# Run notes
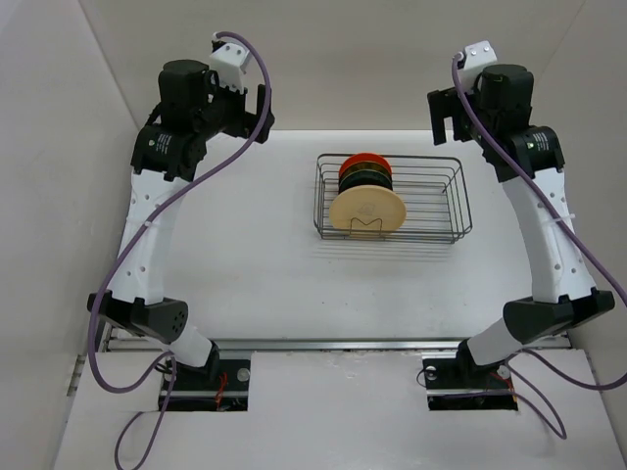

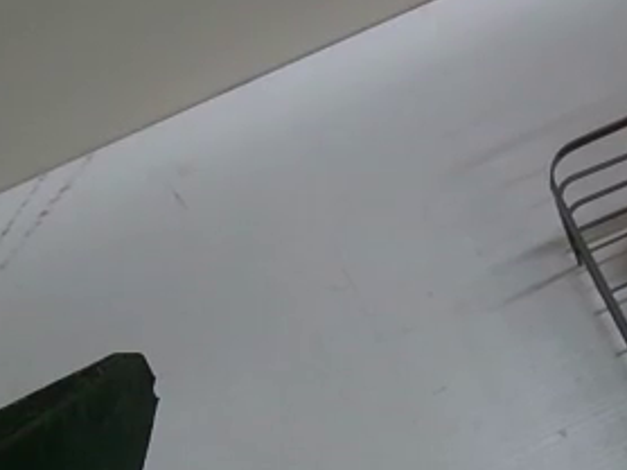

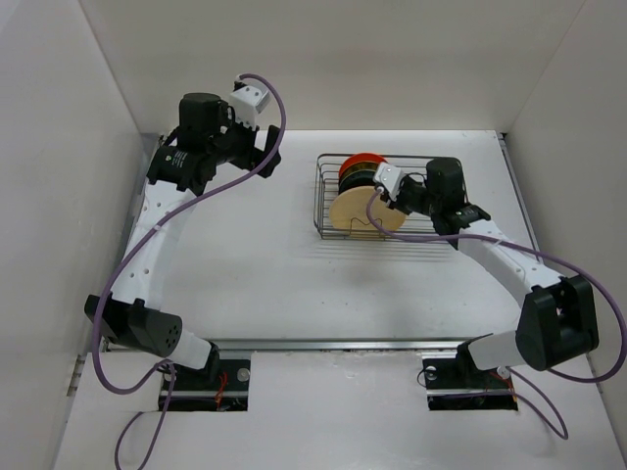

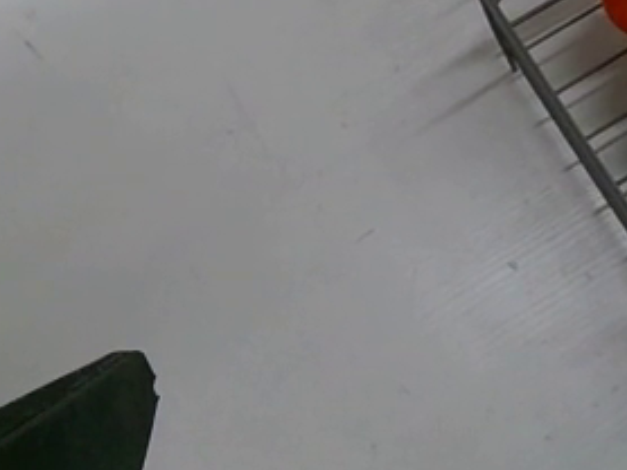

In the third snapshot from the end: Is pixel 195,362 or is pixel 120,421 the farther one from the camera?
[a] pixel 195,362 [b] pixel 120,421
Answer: a
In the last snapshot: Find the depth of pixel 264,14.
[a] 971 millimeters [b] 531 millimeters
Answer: b
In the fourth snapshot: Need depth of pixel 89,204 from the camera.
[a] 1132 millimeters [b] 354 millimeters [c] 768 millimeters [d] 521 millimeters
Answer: d
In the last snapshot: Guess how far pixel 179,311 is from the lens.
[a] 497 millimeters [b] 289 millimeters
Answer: a
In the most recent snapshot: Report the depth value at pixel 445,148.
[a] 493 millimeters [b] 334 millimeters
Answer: a
